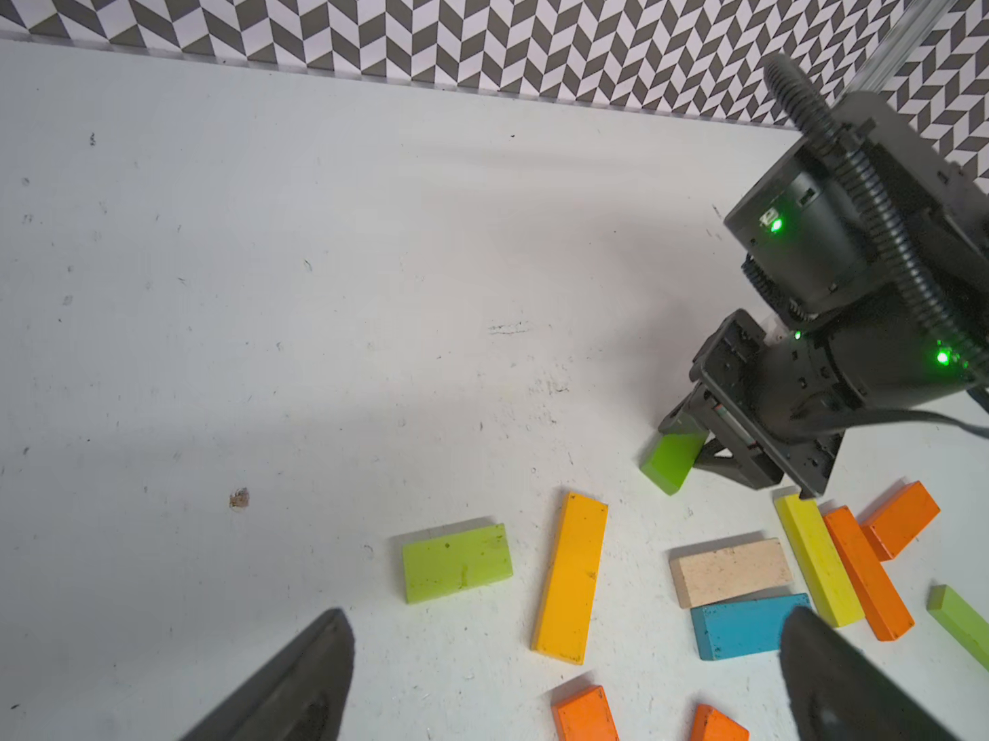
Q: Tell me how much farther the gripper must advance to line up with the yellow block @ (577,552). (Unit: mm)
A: 140 millimetres
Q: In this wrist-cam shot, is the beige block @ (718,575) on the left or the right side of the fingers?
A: Right
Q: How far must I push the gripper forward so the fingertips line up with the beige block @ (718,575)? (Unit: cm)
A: 15.0 centimetres
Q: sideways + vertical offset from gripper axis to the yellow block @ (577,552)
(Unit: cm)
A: Right 2.2 centimetres; down 14.2 centimetres
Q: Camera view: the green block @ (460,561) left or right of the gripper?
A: Left
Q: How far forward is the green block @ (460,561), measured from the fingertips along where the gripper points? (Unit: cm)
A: 12.1 centimetres
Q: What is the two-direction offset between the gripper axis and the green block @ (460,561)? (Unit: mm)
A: Left 46 millimetres; down 127 millimetres
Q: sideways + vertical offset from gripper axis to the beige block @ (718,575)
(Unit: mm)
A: Right 118 millimetres; down 172 millimetres
